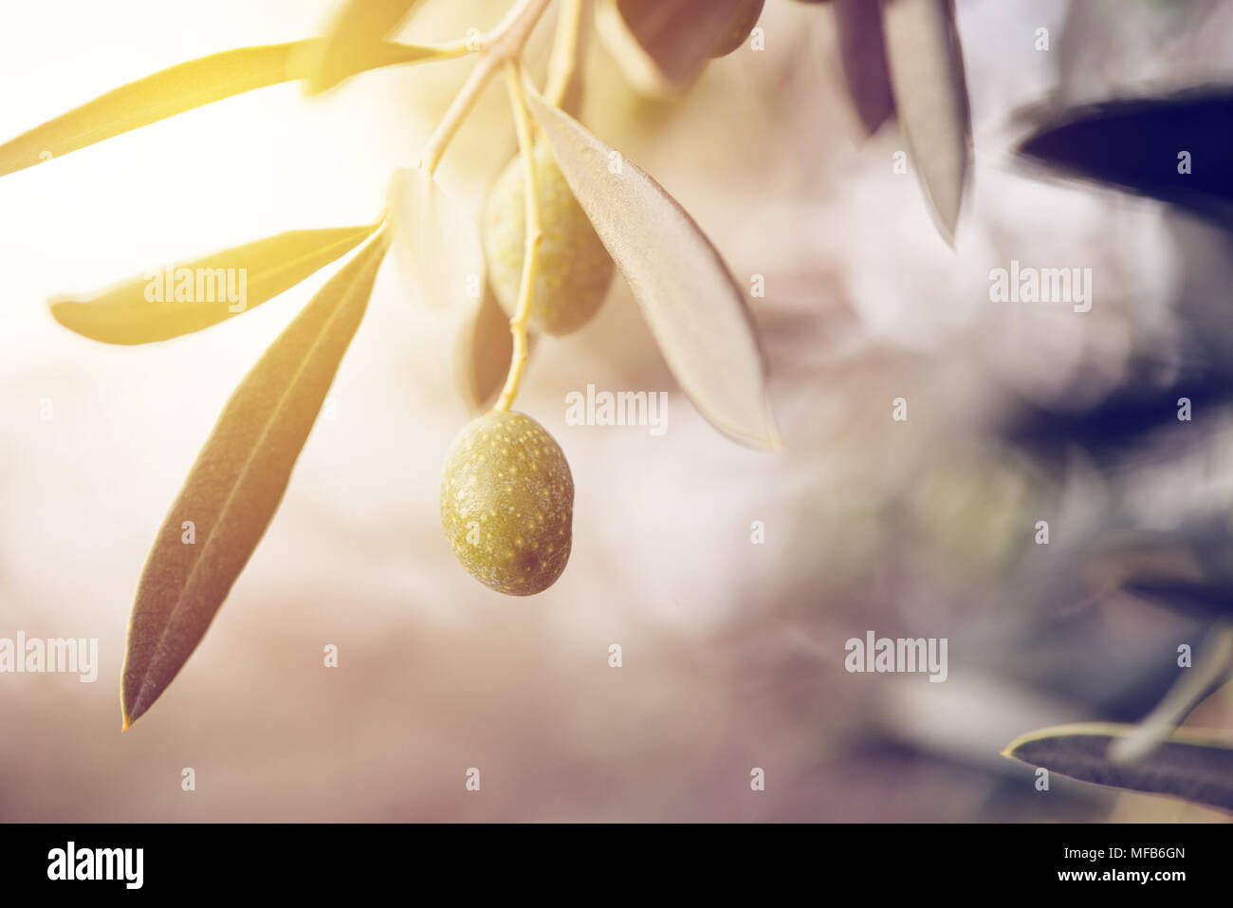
Q1. Quick sanity check: the olive stem @ (530, 236) more than 30 cm out from the camera?
Options: Yes | No
A1. No

Q2. What's the range from the camera to the green olive @ (508, 504)?
Options: 10.1 cm | 22.2 cm
A2. 10.1 cm

Q3. Tell me if the olive leaf @ (239, 481) is nearer to the camera than 20 cm.
Options: Yes | No
A3. Yes

Q4. How far back from the lens is the ripe green olive @ (558, 250)?
Options: 21.0 cm | 11.7 cm
A4. 11.7 cm

Q5. How much further from the camera does the point at (1103, 767) appear to be than the point at (741, 2)?
A5. 2.3 cm

